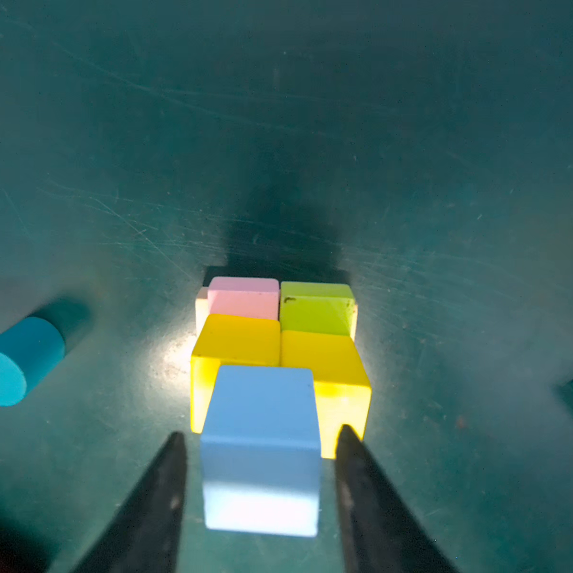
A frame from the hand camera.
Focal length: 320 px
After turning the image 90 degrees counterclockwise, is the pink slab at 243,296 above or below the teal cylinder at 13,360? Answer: Above.
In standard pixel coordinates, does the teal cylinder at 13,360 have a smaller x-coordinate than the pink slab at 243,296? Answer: Yes.
